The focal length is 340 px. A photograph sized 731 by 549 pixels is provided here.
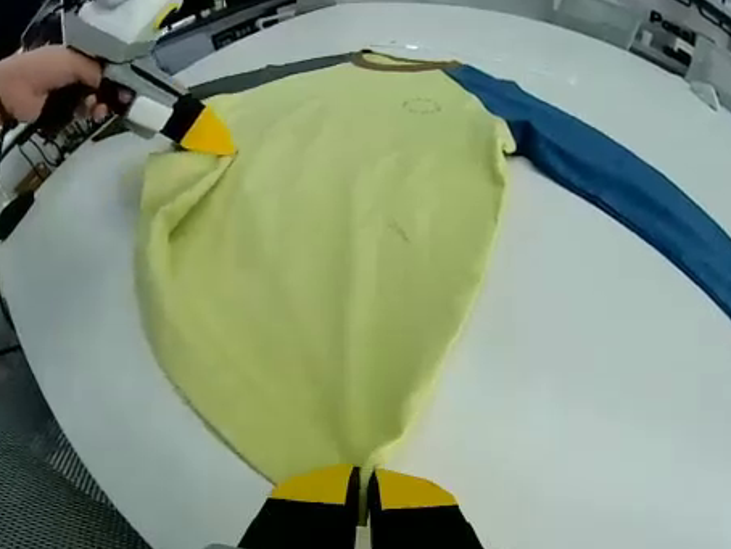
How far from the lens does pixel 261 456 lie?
0.384ft

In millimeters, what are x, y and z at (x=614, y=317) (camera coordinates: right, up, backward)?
(126, -18, -137)

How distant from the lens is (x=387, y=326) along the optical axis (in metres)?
0.146

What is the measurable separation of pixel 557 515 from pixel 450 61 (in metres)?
0.433

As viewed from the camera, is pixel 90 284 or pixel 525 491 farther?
pixel 90 284

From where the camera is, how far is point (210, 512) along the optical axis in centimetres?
10.3

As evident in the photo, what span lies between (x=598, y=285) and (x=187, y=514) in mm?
225

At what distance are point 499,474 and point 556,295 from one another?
0.090m

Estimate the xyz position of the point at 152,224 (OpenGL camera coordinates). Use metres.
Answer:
(-0.144, 0.038, -0.197)

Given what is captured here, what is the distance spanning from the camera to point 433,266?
16.3 cm

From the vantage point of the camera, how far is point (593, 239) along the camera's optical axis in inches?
6.66

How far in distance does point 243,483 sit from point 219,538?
0.028 m

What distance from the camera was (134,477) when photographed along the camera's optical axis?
11.1 cm

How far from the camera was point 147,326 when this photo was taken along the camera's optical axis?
0.163m

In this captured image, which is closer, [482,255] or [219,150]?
[482,255]

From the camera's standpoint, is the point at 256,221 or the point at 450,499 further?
the point at 256,221

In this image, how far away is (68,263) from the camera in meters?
0.216

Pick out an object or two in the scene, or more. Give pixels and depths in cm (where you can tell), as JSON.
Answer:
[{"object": "shirt", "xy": [337, 250], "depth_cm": 17.6}, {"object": "blue sleeve", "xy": [641, 200]}]
